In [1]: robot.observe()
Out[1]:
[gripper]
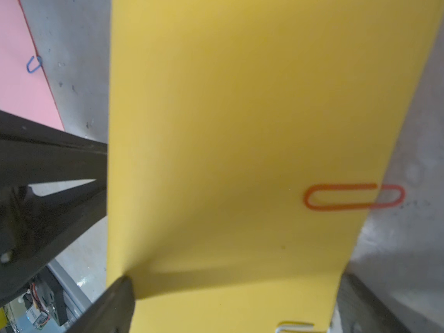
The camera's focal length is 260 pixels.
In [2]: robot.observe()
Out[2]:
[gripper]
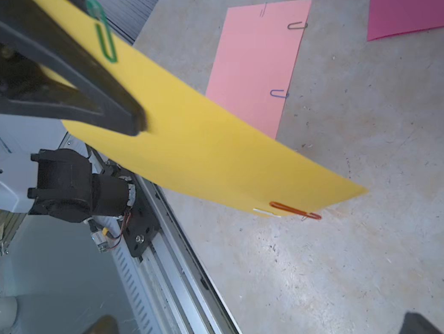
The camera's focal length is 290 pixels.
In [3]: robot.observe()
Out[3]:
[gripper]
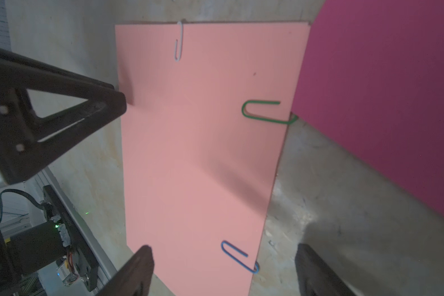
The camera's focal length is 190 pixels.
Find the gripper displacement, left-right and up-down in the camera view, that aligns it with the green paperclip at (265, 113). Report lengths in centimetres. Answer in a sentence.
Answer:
It needs 2 cm to the right and 6 cm up.
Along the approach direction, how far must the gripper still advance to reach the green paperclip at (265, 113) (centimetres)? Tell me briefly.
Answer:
3 cm from the fingertips.
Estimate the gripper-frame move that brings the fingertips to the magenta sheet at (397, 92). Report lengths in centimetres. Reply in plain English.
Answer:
6 cm to the right, 7 cm up and 1 cm forward in the hand's frame.
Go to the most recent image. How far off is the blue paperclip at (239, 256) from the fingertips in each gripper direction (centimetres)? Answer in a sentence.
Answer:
Shift 1 cm to the right, 3 cm down and 2 cm forward.
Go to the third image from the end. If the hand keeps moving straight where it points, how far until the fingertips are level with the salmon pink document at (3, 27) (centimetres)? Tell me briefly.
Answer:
About 17 cm along the axis.
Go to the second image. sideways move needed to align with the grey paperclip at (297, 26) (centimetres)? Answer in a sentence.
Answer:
My estimate is 4 cm to the right.
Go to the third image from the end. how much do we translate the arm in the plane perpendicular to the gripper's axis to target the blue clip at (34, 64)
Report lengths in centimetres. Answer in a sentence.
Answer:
Correction is 16 cm to the left and 4 cm up.
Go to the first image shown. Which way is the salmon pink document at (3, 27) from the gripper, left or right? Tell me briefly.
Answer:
From what I can see, left.
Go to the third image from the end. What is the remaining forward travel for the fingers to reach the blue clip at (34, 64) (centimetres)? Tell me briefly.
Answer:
About 14 cm along the axis.
